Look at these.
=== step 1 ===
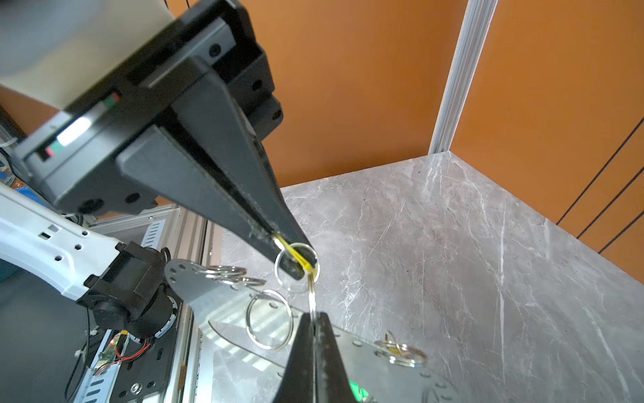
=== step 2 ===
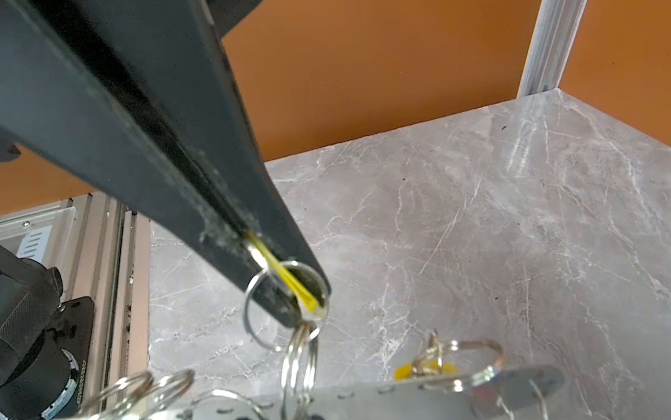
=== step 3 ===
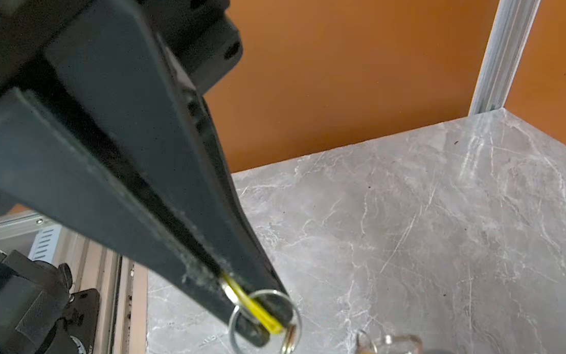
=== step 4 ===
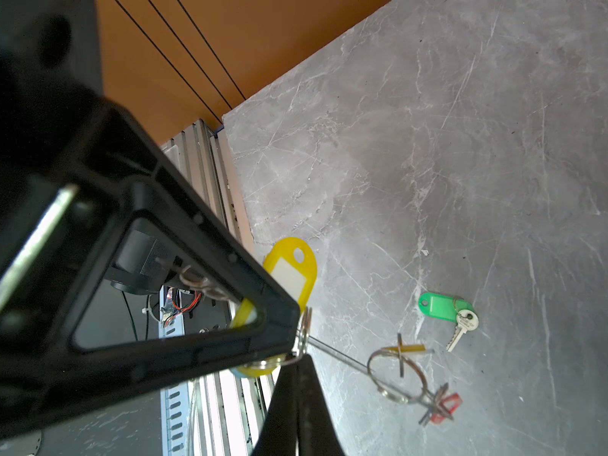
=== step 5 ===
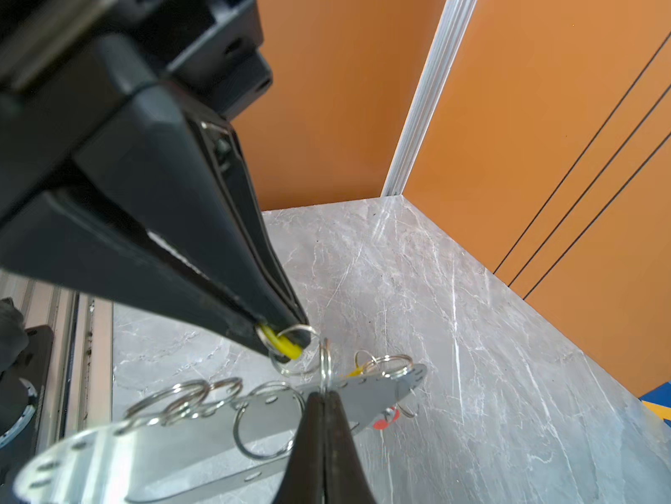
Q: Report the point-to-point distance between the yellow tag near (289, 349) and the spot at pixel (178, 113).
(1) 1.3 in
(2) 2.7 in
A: 2
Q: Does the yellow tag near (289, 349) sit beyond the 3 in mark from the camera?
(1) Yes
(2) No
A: 1
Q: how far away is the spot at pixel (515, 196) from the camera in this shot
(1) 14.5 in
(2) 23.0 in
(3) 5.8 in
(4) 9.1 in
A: 2
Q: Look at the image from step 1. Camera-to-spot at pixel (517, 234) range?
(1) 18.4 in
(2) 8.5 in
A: 1
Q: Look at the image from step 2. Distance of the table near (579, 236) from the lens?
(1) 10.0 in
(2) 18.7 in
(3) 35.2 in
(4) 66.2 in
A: 2
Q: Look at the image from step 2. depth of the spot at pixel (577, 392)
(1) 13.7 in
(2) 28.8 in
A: 1
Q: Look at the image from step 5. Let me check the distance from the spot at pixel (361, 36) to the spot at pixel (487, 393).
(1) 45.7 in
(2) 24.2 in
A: 2
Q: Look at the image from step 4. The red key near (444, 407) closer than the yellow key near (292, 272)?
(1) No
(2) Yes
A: 1
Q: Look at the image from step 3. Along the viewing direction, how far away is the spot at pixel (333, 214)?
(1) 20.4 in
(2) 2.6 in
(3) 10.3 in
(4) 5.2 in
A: 1
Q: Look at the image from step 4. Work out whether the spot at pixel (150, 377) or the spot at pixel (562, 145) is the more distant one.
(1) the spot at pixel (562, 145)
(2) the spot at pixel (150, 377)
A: 1
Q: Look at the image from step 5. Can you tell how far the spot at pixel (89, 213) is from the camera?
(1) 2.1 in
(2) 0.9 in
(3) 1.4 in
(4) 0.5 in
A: 1
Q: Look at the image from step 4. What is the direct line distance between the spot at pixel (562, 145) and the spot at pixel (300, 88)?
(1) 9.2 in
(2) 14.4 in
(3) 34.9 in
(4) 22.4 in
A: 2
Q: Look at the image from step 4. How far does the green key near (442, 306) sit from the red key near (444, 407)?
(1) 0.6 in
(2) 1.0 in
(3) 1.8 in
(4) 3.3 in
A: 4
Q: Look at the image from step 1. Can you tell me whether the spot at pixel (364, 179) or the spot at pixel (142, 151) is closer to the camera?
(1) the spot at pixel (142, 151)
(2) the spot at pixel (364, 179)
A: 1
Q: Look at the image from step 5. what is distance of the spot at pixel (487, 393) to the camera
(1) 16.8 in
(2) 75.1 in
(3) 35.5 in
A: 1
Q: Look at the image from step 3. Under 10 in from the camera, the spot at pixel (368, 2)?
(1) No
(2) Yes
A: 1
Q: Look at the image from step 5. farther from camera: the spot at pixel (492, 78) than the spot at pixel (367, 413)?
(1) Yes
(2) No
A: 1
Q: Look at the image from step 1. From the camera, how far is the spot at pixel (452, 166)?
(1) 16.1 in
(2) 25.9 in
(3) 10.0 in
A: 2
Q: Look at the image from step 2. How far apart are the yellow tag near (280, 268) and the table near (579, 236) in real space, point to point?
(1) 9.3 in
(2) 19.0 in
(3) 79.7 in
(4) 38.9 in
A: 2
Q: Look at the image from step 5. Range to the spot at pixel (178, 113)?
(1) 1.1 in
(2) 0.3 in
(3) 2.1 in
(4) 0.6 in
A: 3
